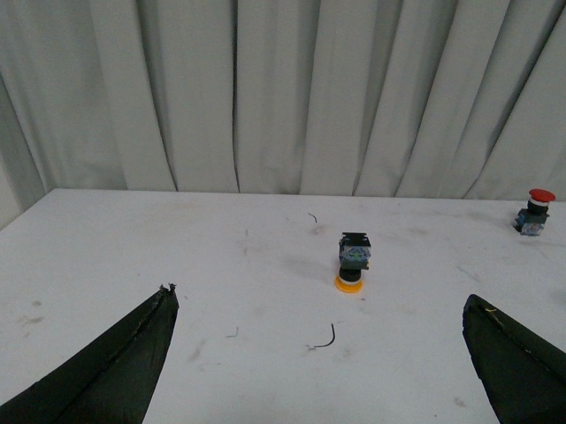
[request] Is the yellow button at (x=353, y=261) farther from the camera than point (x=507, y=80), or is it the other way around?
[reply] point (x=507, y=80)
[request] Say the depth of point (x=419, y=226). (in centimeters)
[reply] around 61.9 centimeters
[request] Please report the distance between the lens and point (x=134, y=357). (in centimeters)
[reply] around 7.7 centimeters
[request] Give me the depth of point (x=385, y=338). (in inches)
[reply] around 16.0 inches
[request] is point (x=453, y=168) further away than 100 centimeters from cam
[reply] no
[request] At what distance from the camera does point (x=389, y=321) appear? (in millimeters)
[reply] around 431 millimeters
